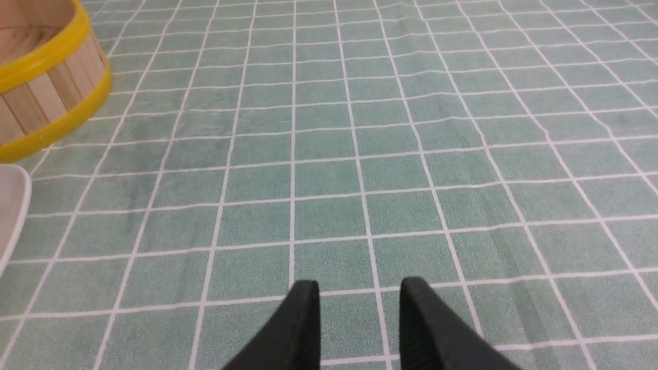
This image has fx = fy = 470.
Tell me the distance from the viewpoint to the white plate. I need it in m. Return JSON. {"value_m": 0.31}
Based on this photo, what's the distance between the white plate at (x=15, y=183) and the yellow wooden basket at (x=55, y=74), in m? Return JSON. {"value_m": 0.10}
